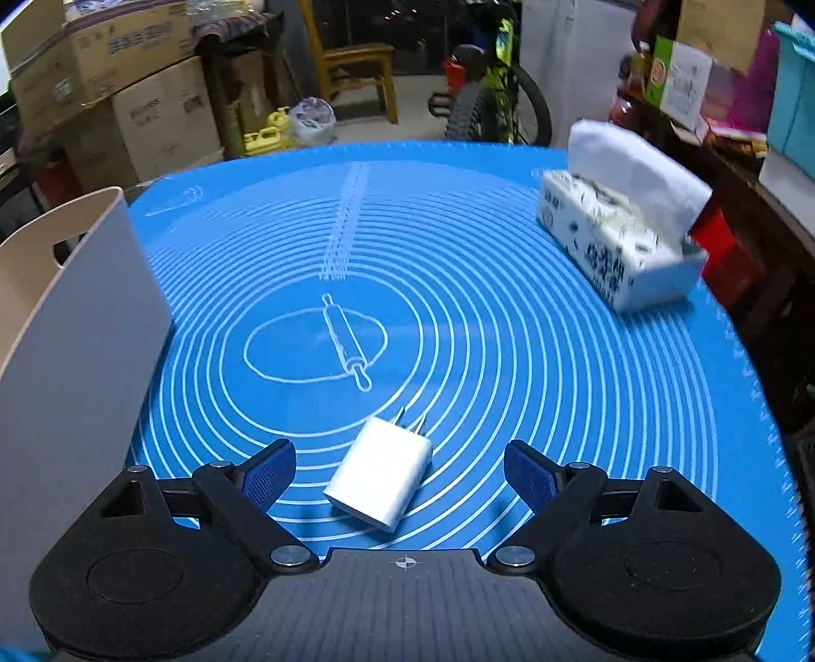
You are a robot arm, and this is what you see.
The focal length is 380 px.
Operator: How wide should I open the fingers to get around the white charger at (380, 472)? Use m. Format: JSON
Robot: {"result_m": 0.035}
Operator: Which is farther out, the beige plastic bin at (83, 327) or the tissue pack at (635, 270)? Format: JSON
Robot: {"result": "tissue pack"}
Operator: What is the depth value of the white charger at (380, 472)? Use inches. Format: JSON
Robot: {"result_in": 6.4}
